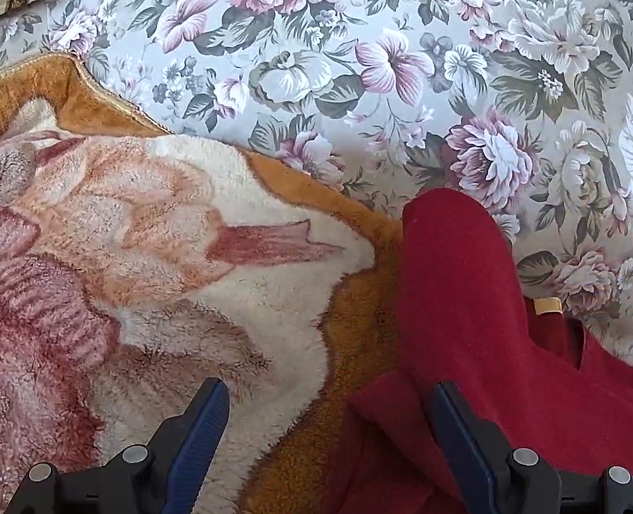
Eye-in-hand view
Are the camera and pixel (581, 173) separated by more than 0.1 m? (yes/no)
Yes.
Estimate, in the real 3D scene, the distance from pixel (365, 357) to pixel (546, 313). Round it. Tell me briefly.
approx 0.19 m
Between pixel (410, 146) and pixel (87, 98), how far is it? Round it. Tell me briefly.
0.33 m or so.
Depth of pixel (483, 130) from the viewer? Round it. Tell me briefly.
0.25 m from the camera.
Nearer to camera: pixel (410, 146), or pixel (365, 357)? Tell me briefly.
That would be pixel (365, 357).
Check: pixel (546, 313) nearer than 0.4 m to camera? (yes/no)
Yes.
